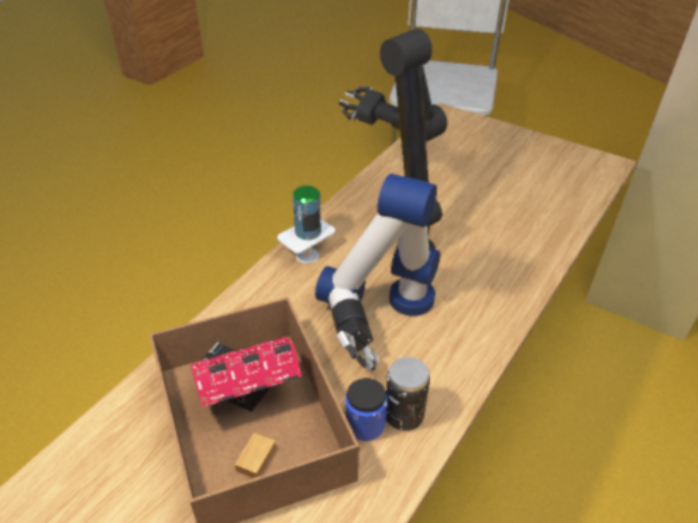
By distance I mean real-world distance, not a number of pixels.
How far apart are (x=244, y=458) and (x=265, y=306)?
33.1cm

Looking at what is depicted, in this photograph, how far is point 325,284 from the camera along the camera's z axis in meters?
1.433

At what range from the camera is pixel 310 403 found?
51.76 inches

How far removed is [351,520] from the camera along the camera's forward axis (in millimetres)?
1126

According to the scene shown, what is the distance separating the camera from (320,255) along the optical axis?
65.80 inches

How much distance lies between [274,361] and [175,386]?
0.269m

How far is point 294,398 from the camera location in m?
1.325

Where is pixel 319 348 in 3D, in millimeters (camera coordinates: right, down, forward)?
(-67, 197, 1432)

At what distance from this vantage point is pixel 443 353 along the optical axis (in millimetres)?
1427

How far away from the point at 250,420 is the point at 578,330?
1.587 meters

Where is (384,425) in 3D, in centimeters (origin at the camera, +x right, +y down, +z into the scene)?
(6.9, 32.2, 125.1)

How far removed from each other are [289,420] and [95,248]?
1.838 m

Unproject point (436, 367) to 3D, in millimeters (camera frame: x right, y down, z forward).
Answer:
(190, 231, 1397)

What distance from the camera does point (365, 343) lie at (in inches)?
52.92

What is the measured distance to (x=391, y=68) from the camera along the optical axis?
1384mm

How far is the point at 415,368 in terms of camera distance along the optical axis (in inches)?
47.68
